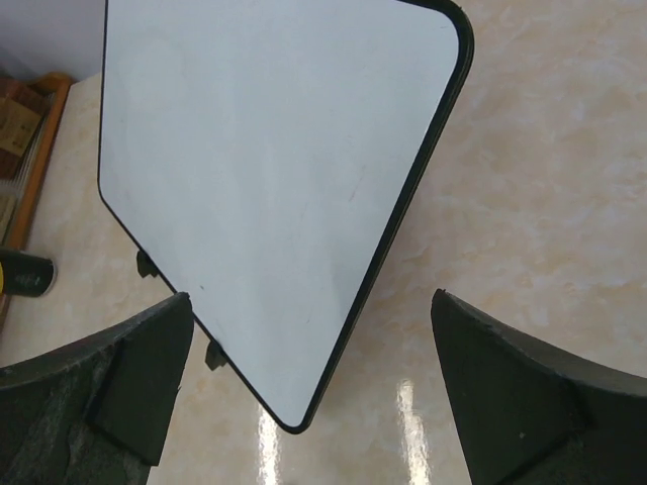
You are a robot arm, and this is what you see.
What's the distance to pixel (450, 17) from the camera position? The depth is 17.4 cm.
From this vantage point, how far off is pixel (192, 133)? Somewhere near 33.4 cm.
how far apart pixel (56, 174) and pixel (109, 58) Approximately 26.7 cm.
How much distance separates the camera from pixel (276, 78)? Around 25.4 cm.
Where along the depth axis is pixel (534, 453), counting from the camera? 8.0 cm.
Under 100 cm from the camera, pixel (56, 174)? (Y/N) Y
